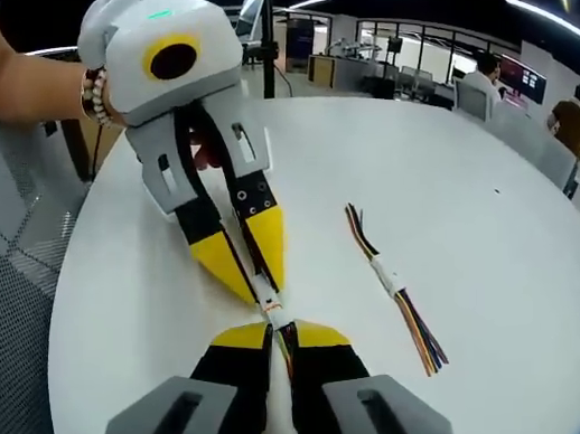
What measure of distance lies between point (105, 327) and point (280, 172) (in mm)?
234

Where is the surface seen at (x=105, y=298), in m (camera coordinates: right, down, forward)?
(-0.139, 0.063, 0.131)

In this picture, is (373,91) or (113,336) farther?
(373,91)

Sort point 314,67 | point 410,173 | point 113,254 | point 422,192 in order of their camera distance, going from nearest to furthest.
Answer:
point 113,254 → point 422,192 → point 410,173 → point 314,67

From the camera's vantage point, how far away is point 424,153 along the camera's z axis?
35.4 cm

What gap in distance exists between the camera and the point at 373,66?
3.846 meters

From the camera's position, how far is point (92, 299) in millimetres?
127

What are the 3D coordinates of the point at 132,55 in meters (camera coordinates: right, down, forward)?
(-0.068, -0.073, 0.068)

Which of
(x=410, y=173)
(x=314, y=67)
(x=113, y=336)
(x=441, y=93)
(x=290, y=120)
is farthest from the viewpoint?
(x=314, y=67)

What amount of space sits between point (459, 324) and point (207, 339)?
0.179 metres

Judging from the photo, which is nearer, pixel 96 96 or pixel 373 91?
pixel 96 96

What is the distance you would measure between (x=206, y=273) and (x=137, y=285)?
0.187 feet

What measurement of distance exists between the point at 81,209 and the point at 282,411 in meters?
0.299

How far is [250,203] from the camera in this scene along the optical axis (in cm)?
12.8

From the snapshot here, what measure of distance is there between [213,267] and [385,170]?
0.255m

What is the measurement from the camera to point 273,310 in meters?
0.130

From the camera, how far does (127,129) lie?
113 millimetres

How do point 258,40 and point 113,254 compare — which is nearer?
point 113,254

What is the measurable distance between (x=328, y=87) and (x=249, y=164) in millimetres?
4805

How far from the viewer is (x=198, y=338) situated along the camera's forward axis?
123 mm

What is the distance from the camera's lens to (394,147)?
14.14 inches

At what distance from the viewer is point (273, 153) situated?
30.7cm

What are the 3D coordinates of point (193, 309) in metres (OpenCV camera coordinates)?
(-0.063, 0.061, 0.138)
